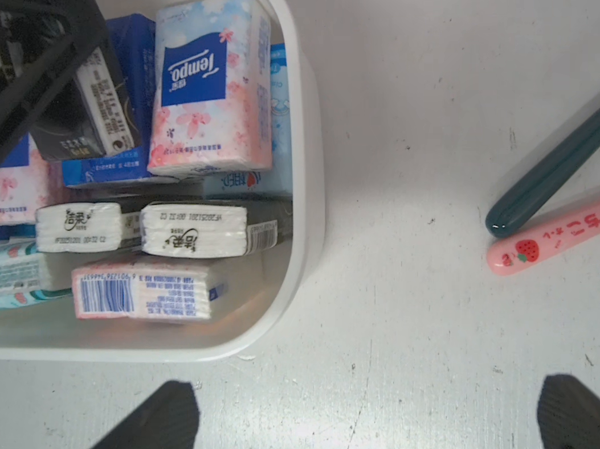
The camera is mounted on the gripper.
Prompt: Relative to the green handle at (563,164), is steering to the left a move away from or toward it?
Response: away from

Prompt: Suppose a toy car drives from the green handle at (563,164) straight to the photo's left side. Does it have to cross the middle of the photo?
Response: yes

